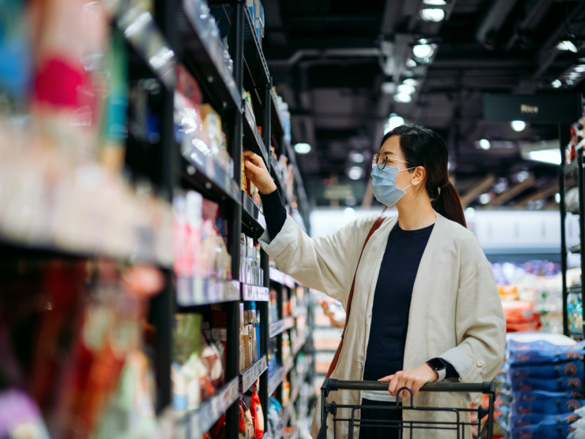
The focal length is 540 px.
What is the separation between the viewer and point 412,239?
7.48 feet

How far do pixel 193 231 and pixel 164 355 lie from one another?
0.40 metres

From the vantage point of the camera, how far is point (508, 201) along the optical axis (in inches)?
614

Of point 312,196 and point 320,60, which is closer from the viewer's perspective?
point 320,60

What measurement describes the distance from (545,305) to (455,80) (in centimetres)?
335

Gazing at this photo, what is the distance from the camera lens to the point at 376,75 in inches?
288

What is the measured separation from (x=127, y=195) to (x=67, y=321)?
0.24 m

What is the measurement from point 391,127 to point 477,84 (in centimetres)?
139

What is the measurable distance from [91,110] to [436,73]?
269 inches

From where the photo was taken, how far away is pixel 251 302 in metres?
2.55

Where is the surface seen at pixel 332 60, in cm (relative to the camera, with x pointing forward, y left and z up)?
(645, -48, 191)

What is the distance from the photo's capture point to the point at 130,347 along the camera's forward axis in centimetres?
98

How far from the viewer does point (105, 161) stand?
920 mm

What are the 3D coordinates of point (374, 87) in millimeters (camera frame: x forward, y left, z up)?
(7528, -1138, 1844)

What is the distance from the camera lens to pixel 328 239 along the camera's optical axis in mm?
2456

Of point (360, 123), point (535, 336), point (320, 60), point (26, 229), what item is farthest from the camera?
point (360, 123)

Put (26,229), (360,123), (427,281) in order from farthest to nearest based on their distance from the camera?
(360,123)
(427,281)
(26,229)

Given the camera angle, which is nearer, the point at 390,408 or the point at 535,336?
the point at 390,408

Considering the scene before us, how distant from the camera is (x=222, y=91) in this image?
1.79 meters

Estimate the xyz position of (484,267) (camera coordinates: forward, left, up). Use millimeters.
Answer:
(2116, -747, -187)

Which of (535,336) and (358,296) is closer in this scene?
(358,296)

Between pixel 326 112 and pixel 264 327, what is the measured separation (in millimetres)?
6600

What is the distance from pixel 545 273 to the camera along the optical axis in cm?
1224
